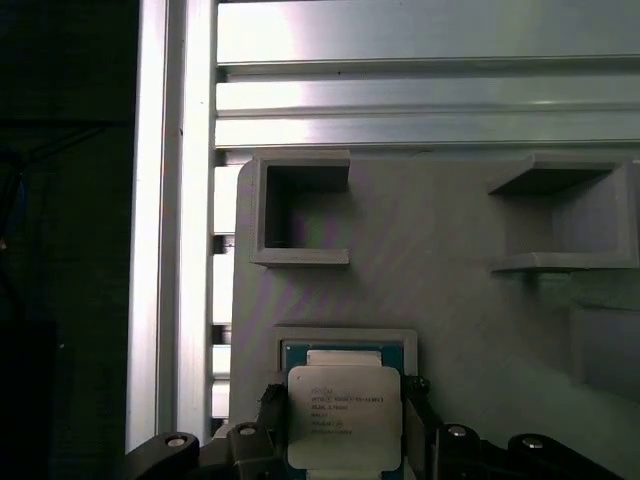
(1) distance camera the spot at pixel (x=130, y=428)
In cm, please. Number only.
Solution: 17.2
(2) The spot at pixel (x=179, y=339) is how far from the grey fixture near (x=450, y=331)? In cm, please. Number only.
Solution: 11.8
(3) What's the depth of the grey fixture near (x=450, y=331) in this frame? In cm, please. Number only.
Solution: 16.5
(4) Tell me: the spot at pixel (x=613, y=40) or the cpu near (x=345, y=419), which is nearer the camera?
Solution: cpu near (x=345, y=419)
(5) What's the range from the camera to the spot at pixel (x=179, y=339)? In cm, please. Number only.
Solution: 17.6
(6) Is it the spot at pixel (x=315, y=400) or the spot at pixel (x=199, y=183) that's closer to the camera?
Solution: spot at pixel (x=315, y=400)
(7) How far apart, point to point, are the spot at pixel (x=86, y=159) and the cpu near (x=345, y=419)? In cm, please. Number only.
Solution: 114.8
(8) In three-dimensional space, how far apart are the spot at pixel (x=315, y=400) and the spot at pixel (x=199, y=183)? In cm, please. Number only.
Solution: 10.7
